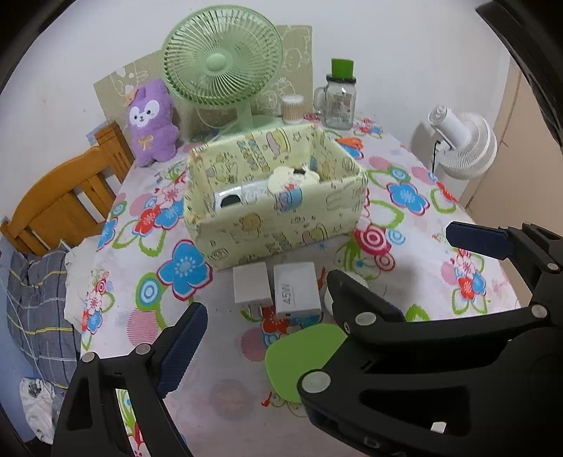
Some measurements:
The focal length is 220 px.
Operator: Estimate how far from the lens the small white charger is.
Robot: roughly 0.227 m
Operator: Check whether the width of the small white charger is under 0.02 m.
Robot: no
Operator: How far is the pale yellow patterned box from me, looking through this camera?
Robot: roughly 0.229 m
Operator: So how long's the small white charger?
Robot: roughly 0.062 m
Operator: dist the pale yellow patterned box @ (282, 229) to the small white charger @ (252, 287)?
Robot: roughly 0.070 m
